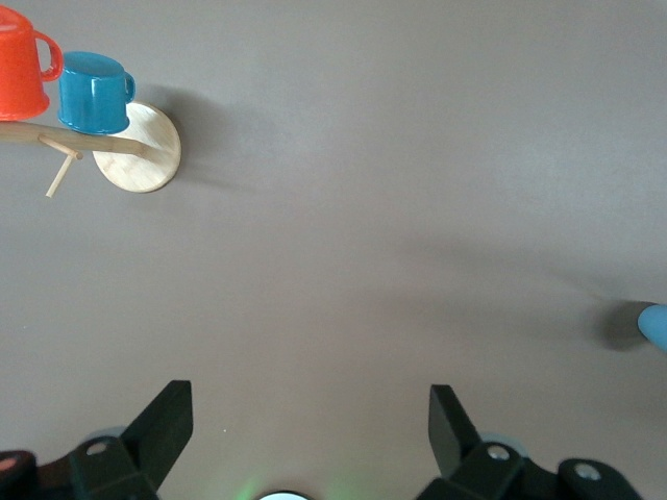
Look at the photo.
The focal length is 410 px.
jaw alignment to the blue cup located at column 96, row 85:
left: 25.3 cm; up: 22.2 cm
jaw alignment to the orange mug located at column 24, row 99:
left: 25.6 cm; up: 17.8 cm
